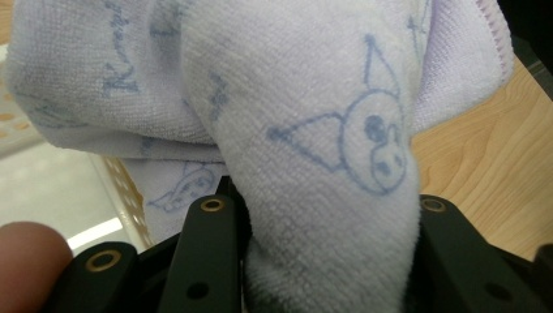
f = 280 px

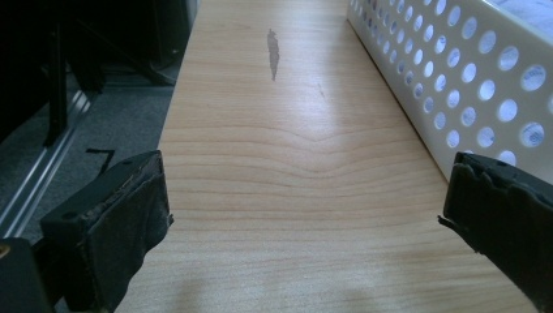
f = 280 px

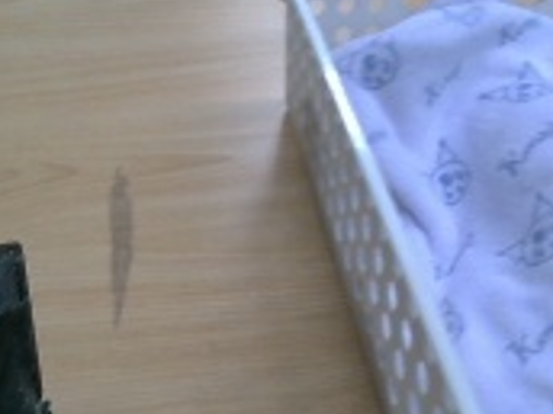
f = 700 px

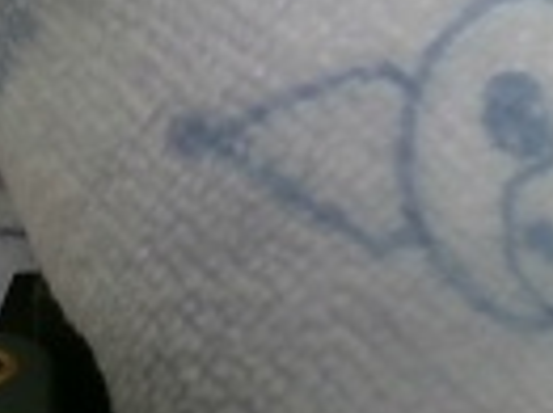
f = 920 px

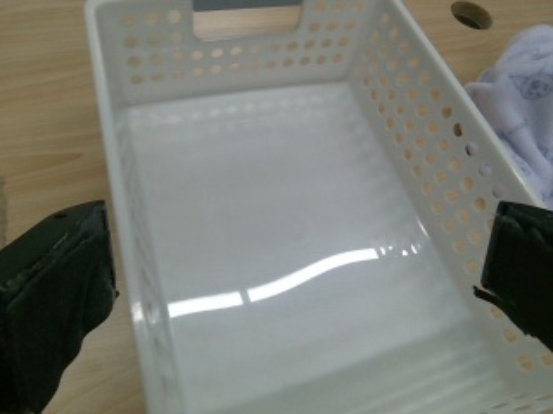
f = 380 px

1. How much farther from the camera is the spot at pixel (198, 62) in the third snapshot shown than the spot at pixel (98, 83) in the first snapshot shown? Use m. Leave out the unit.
0.322
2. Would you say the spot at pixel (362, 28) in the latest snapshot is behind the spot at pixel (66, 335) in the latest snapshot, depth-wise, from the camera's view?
Yes
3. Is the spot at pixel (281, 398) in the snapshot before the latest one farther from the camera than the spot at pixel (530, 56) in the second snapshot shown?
No
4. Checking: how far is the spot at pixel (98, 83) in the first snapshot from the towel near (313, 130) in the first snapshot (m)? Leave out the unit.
0.062
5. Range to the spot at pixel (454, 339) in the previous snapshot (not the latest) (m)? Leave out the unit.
0.062
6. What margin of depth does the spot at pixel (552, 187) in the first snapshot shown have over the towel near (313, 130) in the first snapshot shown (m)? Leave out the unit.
0.247
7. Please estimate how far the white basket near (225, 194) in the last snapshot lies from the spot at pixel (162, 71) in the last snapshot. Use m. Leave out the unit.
0.101
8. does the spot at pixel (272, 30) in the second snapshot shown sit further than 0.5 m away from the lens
No
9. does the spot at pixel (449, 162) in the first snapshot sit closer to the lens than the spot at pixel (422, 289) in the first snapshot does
No
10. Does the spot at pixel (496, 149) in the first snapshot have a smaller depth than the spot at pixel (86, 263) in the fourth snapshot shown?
No
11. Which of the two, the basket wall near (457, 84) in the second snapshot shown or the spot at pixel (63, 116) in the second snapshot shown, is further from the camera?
spot at pixel (63, 116) in the second snapshot shown
